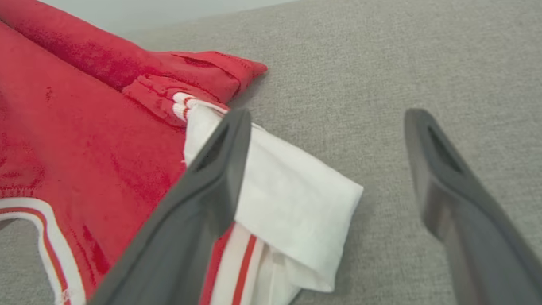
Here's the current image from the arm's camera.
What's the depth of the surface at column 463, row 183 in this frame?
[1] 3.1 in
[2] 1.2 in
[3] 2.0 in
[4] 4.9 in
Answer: 1
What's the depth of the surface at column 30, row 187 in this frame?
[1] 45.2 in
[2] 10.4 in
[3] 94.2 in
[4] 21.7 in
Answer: 2
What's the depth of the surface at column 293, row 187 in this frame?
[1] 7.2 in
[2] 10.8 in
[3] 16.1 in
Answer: 1
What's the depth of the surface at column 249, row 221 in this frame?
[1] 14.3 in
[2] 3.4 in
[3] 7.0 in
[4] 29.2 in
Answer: 3
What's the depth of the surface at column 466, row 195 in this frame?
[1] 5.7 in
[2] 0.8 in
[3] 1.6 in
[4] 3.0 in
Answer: 4
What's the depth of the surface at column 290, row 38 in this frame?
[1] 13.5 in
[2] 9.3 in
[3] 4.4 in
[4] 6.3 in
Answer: 1
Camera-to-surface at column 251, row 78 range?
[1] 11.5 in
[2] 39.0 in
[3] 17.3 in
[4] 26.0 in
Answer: 1
